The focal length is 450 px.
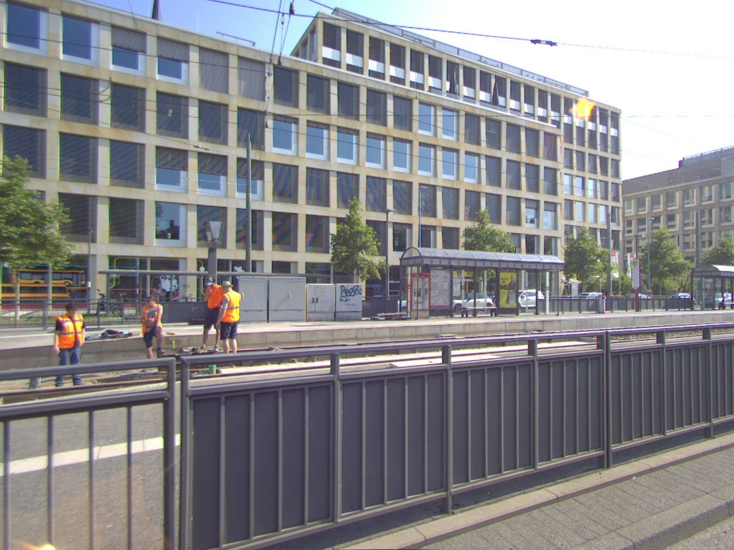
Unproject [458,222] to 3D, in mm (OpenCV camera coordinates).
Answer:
(8992, -4902, 43694)

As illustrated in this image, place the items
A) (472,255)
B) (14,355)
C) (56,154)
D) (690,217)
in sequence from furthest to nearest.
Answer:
1. (690,217)
2. (56,154)
3. (472,255)
4. (14,355)

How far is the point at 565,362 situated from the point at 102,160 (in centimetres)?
3243

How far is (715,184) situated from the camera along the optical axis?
70912mm

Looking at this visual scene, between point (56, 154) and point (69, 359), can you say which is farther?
point (56, 154)

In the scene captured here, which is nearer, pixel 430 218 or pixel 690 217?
pixel 430 218

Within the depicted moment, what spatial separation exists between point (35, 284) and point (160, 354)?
79.4ft

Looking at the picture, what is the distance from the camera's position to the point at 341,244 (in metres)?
29.8

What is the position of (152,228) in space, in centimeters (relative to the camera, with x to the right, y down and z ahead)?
(-1491, -313, 3246)

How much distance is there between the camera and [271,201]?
117 feet

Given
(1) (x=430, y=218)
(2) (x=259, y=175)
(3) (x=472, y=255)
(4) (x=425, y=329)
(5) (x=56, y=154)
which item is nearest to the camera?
(4) (x=425, y=329)

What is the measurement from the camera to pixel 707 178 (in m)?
71.7

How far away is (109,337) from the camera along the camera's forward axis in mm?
11246

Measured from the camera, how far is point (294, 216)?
36674 millimetres

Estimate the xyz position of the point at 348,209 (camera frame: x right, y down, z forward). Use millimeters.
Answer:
(-1225, -4384, 31391)

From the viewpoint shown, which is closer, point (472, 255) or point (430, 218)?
point (472, 255)

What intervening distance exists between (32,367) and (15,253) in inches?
597

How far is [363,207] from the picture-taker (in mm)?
39131

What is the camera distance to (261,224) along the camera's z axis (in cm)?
3537

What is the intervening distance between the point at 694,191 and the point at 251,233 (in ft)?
247

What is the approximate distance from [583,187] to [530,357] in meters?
70.0

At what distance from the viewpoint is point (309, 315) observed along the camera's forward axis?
18.0m

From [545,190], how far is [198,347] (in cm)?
4628
